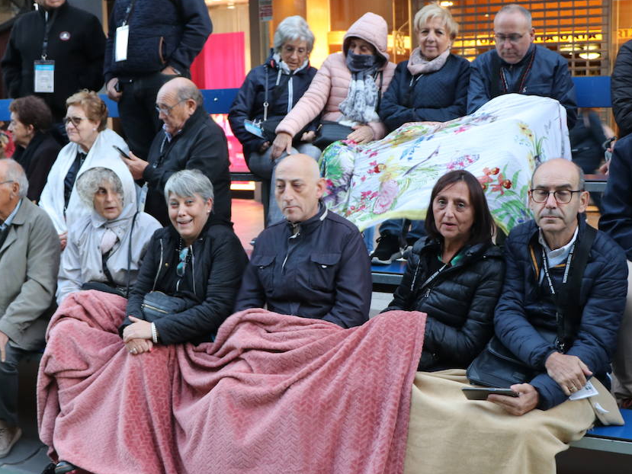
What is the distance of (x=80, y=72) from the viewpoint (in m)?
5.63

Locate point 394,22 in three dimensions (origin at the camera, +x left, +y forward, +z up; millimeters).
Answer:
(-895, 9713, 2453)

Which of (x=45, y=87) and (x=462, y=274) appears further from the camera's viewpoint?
(x=45, y=87)

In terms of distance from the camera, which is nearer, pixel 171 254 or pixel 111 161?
pixel 171 254

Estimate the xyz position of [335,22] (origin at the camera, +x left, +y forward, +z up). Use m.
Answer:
(-0.23, 10.19, 2.58)

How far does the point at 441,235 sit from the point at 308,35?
2.02 m

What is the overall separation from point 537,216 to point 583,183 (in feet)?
0.71

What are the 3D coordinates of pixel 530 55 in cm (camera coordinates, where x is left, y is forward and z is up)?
(-107, 430, 91)

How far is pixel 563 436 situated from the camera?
2768 millimetres

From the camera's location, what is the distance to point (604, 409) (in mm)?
2880

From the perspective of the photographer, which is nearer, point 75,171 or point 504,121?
point 504,121

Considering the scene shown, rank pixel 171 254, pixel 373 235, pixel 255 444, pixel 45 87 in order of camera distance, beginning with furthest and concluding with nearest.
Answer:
pixel 45 87 > pixel 373 235 > pixel 171 254 > pixel 255 444

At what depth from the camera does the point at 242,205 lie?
10.8 m

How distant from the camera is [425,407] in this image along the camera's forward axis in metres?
2.85

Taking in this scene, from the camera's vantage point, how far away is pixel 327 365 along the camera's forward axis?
9.87 feet

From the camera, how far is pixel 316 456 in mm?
2932

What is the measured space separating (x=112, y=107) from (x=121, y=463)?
446cm

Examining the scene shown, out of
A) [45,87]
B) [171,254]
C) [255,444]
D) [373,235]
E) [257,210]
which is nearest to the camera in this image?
[255,444]

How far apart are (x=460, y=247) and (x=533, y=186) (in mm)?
353

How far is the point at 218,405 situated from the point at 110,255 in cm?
123

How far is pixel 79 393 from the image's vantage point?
3.52 m

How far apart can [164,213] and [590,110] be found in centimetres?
261

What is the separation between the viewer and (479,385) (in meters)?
2.92
